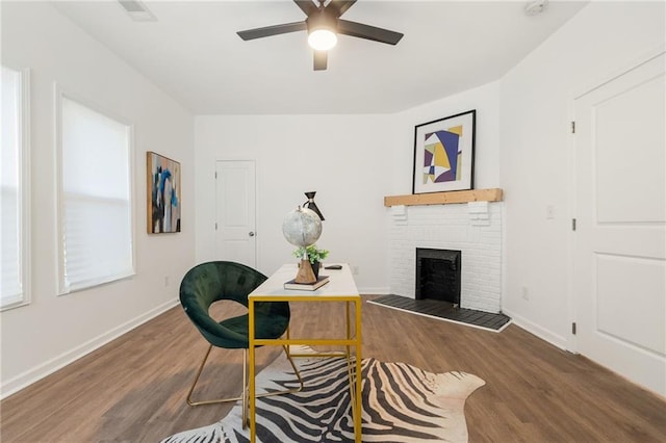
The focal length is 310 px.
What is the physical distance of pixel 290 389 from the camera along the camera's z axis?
194 cm

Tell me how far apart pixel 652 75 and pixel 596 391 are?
1.96m

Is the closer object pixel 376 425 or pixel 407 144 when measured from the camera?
pixel 376 425

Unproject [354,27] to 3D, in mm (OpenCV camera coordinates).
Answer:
(147, -1341, 2139)

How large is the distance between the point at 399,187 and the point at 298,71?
83.7 inches

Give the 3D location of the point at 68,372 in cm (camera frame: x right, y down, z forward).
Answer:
(-187, 107, 219)

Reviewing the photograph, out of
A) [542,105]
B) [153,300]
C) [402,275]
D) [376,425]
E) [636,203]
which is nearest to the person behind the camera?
[376,425]

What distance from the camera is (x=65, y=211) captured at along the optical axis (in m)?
2.38

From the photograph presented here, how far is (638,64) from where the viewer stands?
1954mm

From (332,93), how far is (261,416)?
11.3 ft

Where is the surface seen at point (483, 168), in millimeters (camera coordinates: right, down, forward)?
(1825, -638, 3756)

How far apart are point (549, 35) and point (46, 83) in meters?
4.02

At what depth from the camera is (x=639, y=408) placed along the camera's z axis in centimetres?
173

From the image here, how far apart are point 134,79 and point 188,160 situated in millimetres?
1374

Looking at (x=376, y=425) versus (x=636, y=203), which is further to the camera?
(x=636, y=203)

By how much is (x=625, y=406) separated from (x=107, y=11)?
4.30 m

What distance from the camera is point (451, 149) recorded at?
394cm

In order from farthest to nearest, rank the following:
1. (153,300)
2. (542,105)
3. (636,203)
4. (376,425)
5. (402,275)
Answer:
(402,275) > (153,300) > (542,105) > (636,203) > (376,425)

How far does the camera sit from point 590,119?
233 centimetres

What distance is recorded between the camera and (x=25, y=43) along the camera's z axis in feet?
6.80

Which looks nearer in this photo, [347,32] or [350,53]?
[347,32]

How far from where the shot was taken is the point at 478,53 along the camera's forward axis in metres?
2.97

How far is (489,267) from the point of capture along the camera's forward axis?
363cm
